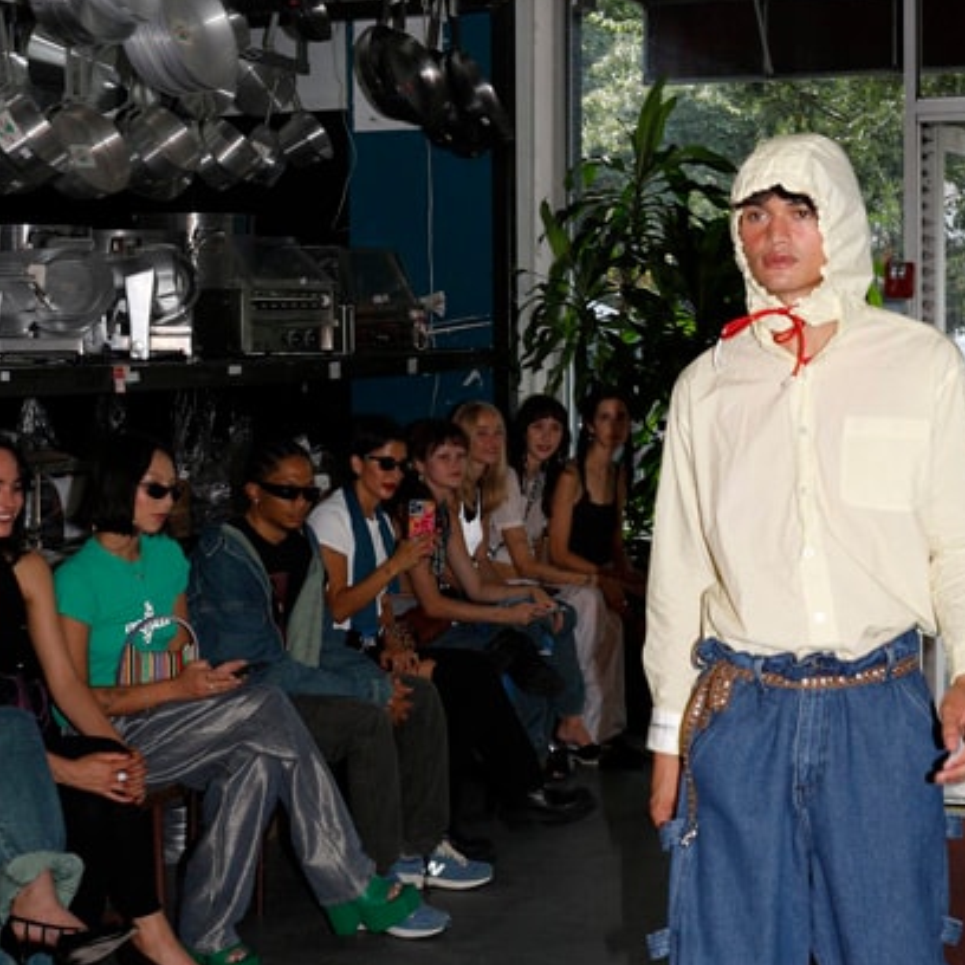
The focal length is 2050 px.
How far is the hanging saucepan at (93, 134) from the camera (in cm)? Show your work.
Edges: (87, 52), (90, 201)
Real size ≈ 39.3 cm
Size in pixels = sqrt((90 - 87)^2 + (201 - 52)^2) = 149 px
Distance from the camera = focal length * real size / size in pixels = 2050 * 39.3 / 149 = 540.7 cm
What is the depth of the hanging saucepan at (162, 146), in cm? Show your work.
Edges: (162, 103), (162, 203)
Real size ≈ 28.8 cm
Size in pixels = 203 - 103 = 100 px
Distance from the camera = focal length * real size / size in pixels = 2050 * 28.8 / 100 = 590.4 cm
